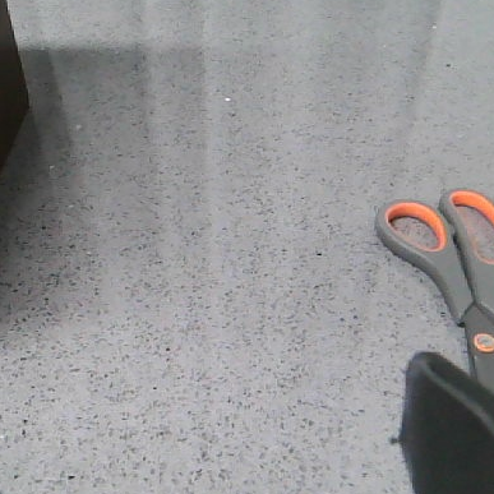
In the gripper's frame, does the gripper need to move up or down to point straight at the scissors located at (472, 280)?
down
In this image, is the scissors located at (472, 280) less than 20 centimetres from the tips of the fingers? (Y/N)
N
